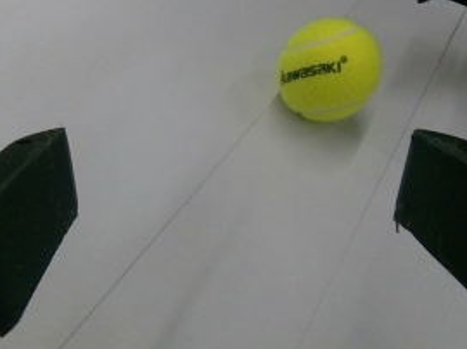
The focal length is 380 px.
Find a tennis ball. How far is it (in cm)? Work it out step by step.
Location: (331, 54)
Edge pixels: (326, 18), (334, 119)
Apparent span = √((334 − 326)² + (119 − 18)²) = 101 px
Real span ≈ 6.4 cm
Depth = focal length × real span / apparent span = 380 × 6.4 / 101 = 24.1 cm
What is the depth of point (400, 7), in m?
0.382
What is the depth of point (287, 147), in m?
0.256
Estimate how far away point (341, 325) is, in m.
0.193
